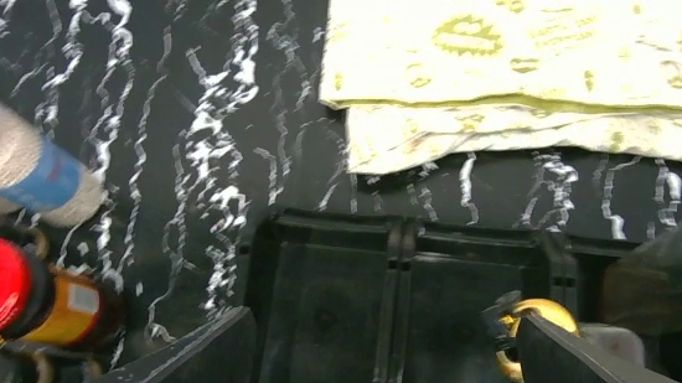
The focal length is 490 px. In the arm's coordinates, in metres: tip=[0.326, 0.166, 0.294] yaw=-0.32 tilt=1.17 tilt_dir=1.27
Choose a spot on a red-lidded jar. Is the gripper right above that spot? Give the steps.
Red-lidded jar: at (39, 301)
Spot straight below the gripper: (396, 375)
Error right in the image ~ -0.234 m
Error up in the image ~ 0.046 m
Image right, in the arm's axes = (cos(yaw), sin(yaw)) = (cos(-0.32), sin(-0.32)) = (0.949, -0.315)
Image up, in the arm's axes = (-sin(yaw), cos(yaw)) = (0.315, 0.949)
Move = error right * image right + error up * image up = -0.234 * (0.949, -0.315) + 0.046 * (0.315, 0.949) = (-0.208, 0.117) m
Goal = tip + move = (0.326, 0.166) + (-0.208, 0.117) = (0.118, 0.283) m
Length of the move = sqrt((-0.208)**2 + 0.117**2) = 0.239 m
Lined up (within 0.02 m)? 0.239 >= 0.02, so no
